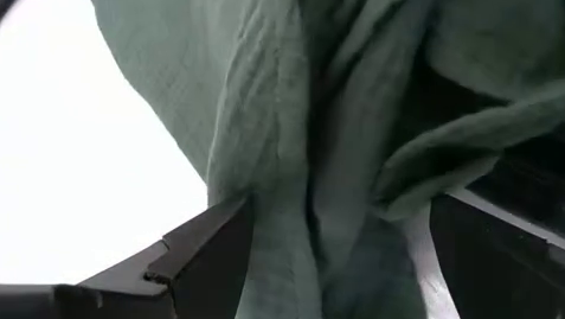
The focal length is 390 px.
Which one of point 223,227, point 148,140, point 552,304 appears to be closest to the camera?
point 552,304

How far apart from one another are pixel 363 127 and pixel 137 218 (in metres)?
0.187

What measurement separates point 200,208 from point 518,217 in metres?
0.154

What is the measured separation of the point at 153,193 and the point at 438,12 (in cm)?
19.8

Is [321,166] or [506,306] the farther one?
[321,166]

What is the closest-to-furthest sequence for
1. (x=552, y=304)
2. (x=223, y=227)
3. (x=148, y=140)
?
(x=552, y=304) < (x=223, y=227) < (x=148, y=140)

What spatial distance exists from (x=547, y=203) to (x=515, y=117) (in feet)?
0.116

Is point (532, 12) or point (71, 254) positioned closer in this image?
point (532, 12)

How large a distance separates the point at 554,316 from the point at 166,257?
6.4cm

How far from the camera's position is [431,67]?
0.108 m

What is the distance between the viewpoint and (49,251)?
0.297m

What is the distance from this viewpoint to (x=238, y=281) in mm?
94

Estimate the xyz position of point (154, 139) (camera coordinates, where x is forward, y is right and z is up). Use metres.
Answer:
(0.263, -0.085, 0.014)

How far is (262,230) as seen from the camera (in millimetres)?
108

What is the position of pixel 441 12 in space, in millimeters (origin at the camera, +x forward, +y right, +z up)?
(104, 45, 41)

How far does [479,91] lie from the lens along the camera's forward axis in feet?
0.342

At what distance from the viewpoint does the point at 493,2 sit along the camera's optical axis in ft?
0.330

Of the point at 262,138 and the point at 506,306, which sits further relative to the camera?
the point at 262,138

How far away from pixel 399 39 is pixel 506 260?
0.058m

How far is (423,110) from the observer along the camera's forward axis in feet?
0.356

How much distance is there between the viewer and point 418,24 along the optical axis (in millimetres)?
99

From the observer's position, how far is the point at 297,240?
0.107 m

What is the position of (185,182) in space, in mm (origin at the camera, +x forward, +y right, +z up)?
(229, -56, -13)
